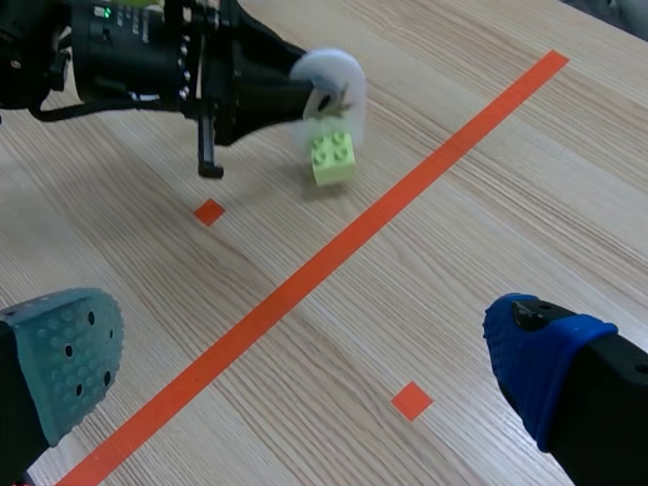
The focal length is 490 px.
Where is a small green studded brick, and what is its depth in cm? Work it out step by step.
Position in the image: (332, 150)
Opposite edges: (328, 136), (337, 181)
Size in pixels = sqrt((337 - 328)^2 + (181 - 136)^2) = 46 px
Actual size: about 3.4 cm
Depth = focal length * actual size / size in pixels = 490 * 3.4 / 46 = 36.2 cm
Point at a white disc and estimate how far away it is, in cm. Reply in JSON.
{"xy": [329, 68], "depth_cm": 31.7}
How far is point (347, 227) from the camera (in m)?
0.379
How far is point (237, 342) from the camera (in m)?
0.344
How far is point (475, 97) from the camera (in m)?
0.428
